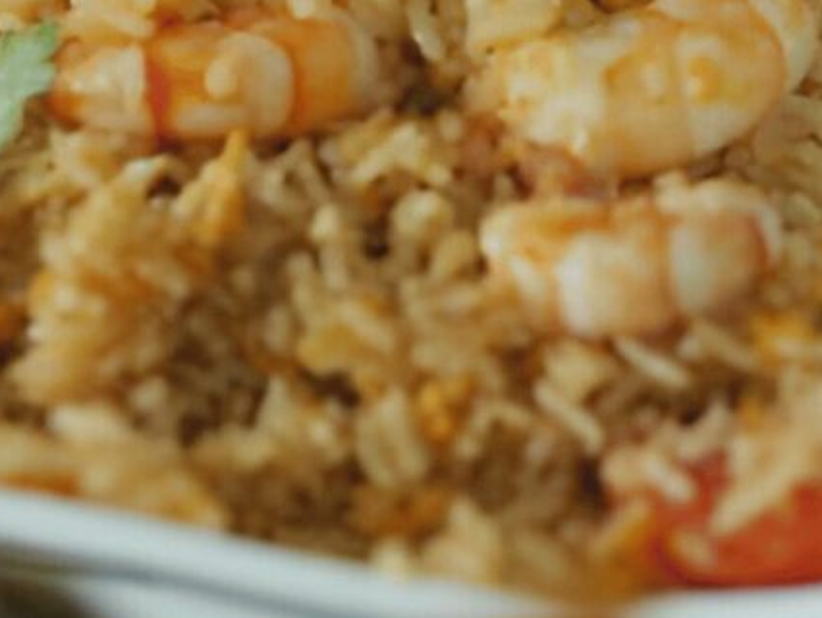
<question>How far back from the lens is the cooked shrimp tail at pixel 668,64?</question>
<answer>About 31.7 cm</answer>
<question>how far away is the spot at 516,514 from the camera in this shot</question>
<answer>About 30.3 cm</answer>
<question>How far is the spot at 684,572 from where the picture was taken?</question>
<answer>About 29.5 cm</answer>
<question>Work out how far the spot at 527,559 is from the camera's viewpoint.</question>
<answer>About 29.4 cm</answer>
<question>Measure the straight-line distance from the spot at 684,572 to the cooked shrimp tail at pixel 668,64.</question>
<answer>About 5.6 cm</answer>
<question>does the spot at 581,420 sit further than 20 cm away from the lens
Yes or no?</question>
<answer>Yes</answer>
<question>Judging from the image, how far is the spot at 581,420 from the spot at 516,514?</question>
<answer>About 1.2 cm</answer>
